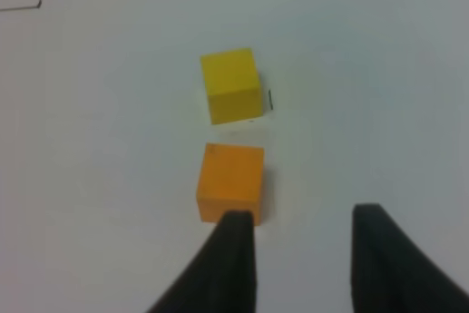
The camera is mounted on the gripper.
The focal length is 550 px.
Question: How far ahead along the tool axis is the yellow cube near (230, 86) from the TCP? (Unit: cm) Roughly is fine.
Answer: 28 centimetres along the approach axis.

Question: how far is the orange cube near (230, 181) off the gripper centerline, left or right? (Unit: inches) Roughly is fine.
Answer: Close to 1 inch to the left.

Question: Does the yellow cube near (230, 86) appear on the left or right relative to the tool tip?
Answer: Pretty sure it's left.

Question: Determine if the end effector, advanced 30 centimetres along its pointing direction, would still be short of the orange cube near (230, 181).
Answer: no

